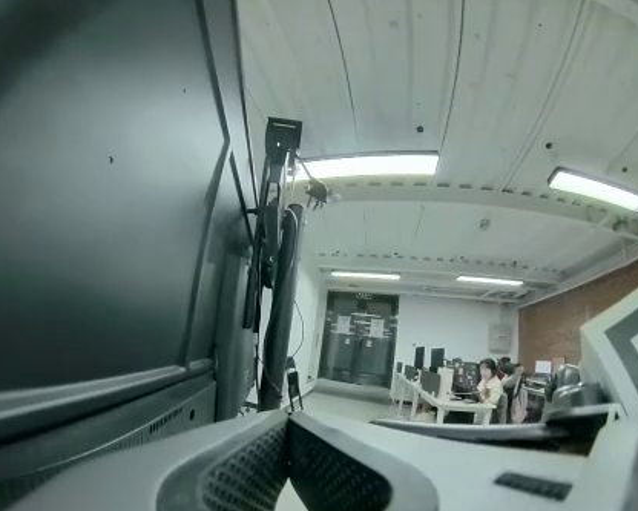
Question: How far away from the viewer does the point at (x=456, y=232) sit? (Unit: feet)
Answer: That's 10.2 feet.

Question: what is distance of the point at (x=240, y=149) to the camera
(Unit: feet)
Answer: That's 1.4 feet.

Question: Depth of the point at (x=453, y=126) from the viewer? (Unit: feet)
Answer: Roughly 5.5 feet.

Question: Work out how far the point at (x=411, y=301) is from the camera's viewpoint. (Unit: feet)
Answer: The camera is 15.8 feet from the point at (x=411, y=301).

